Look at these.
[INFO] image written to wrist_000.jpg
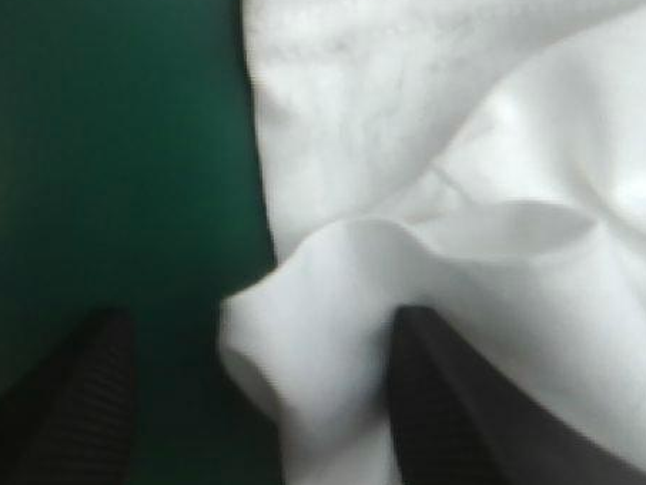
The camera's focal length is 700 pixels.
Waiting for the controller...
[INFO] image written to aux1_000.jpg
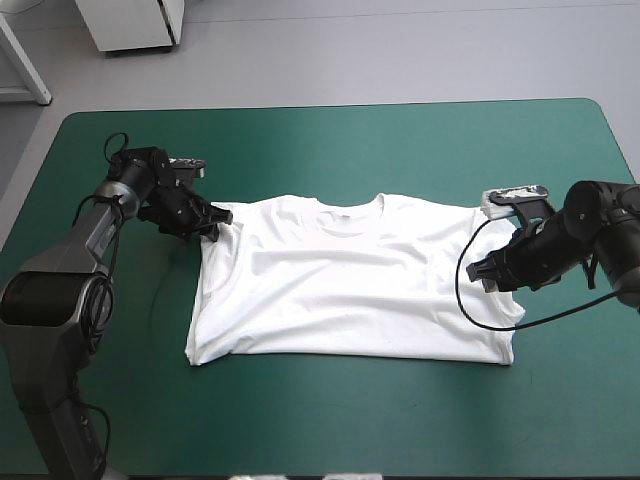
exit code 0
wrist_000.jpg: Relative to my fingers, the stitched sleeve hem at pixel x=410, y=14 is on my right.
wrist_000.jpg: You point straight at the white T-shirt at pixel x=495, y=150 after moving 3.9 centimetres to the right and 3.2 centimetres up.
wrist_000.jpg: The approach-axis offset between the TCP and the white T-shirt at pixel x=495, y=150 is 1.4 centimetres.
